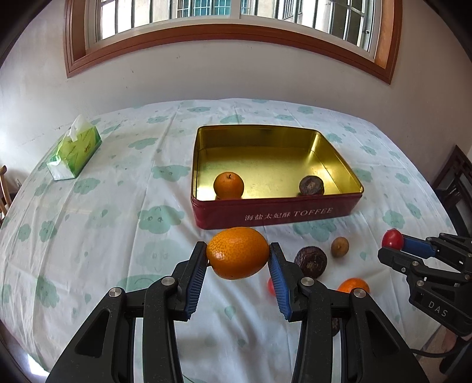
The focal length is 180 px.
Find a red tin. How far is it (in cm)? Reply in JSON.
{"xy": [274, 216], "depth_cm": 21.7}
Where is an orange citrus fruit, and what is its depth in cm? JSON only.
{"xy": [237, 252], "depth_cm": 10.3}
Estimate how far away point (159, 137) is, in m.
0.361
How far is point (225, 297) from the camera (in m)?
0.166
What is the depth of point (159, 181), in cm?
27.1
